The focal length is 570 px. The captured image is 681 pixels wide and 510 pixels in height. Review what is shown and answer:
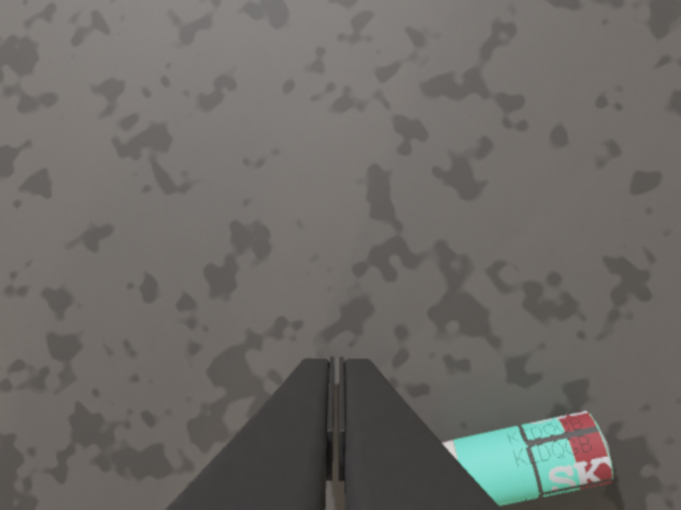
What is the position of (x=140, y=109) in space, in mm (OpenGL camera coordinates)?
(-49, 36, -141)

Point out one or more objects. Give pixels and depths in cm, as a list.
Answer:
- battery (536, 458): 11.2 cm

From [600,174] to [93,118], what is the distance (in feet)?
0.396

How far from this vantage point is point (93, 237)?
14.2 cm

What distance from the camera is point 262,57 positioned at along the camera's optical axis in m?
0.137

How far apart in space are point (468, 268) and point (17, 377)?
0.114 metres

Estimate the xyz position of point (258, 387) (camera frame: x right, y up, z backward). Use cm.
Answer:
(-1.9, -3.1, -13.5)

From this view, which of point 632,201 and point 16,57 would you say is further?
point 16,57

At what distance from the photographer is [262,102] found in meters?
0.137

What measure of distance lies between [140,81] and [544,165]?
99mm

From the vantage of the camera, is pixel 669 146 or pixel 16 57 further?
pixel 16 57

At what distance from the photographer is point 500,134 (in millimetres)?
129

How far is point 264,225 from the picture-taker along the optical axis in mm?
136

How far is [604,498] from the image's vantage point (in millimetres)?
124

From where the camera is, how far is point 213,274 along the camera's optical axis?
5.40 inches

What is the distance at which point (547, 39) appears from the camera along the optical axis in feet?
0.421

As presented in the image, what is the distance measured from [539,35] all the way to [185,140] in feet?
0.281
